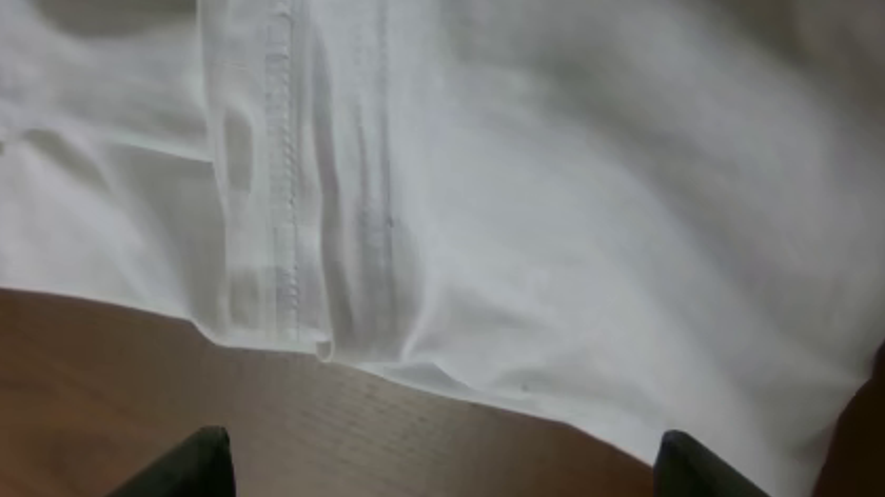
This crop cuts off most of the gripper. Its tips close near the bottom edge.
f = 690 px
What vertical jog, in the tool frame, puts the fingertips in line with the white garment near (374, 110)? up: 3.1 centimetres
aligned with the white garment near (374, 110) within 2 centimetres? no
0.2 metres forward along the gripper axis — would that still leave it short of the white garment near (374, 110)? no
